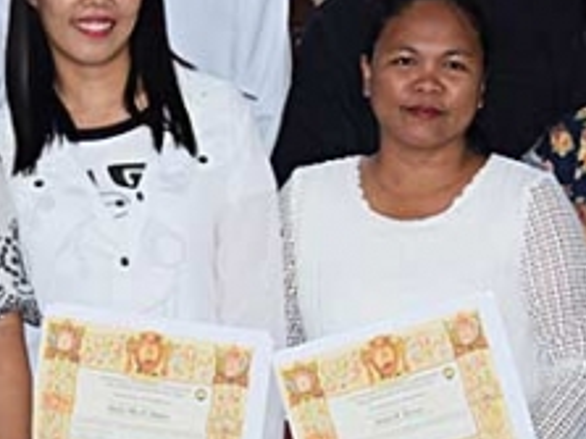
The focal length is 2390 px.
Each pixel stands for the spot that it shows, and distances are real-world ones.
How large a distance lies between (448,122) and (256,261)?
1.19 ft

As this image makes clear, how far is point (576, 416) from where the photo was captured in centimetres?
356

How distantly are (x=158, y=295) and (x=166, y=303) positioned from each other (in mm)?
17

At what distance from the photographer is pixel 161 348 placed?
11.3 ft

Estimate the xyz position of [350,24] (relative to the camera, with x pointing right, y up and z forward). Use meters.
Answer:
(0.10, 0.33, 4.06)

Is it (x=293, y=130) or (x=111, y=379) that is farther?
(x=293, y=130)

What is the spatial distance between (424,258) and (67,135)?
0.57 metres

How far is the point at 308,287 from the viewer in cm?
365

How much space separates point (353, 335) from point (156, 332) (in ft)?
0.95

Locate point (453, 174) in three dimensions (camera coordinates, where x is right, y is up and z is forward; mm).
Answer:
(246, 69, 3676)

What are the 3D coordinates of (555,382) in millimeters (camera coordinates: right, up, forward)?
(390, -242, 3572)

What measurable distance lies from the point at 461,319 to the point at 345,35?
0.74 metres

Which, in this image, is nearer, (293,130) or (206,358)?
(206,358)

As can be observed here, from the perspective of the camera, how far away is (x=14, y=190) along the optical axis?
3.57 meters

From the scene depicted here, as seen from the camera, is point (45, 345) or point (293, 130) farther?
point (293, 130)

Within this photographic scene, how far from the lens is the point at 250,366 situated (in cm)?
343

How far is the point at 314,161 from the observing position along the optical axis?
4.02 meters

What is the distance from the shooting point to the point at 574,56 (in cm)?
415

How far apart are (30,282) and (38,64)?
35cm

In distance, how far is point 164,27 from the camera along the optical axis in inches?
145

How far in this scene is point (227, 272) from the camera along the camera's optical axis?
3582 mm
